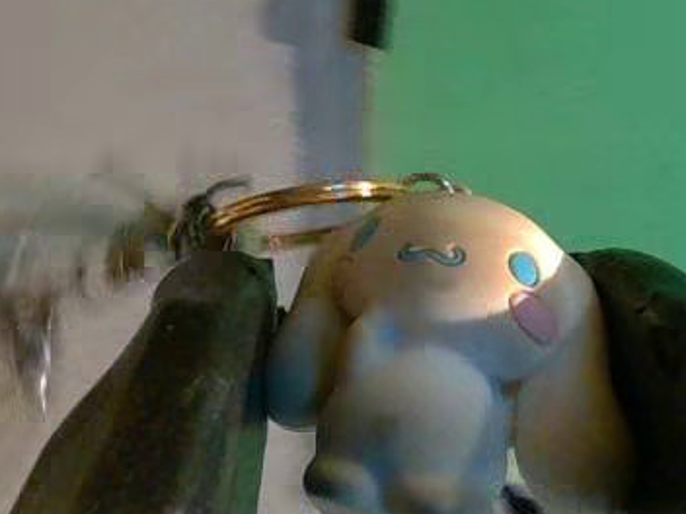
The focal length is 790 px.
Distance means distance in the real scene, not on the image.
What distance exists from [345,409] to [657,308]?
0.03 m

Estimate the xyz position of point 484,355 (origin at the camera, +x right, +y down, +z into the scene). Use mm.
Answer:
(14, 10, 81)

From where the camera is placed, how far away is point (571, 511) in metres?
0.09

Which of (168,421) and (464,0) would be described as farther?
(464,0)

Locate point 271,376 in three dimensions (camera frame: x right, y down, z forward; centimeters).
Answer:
(-0.8, 1.3, 8.8)

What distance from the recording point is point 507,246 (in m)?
0.09

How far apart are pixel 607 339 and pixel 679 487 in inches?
0.73

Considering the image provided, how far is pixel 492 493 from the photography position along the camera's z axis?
8.0 cm

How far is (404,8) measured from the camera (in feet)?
1.07

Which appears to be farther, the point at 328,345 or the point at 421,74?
the point at 421,74

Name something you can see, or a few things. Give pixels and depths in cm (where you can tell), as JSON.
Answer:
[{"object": "white plush bunny keychain", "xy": [421, 361], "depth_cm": 8.0}, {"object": "gold ring", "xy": [306, 199]}]

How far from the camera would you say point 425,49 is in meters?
0.32

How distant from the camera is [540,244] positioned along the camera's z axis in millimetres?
89

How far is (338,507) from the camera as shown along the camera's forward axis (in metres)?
0.08

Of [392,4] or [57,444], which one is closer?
[57,444]

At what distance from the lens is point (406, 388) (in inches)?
3.10
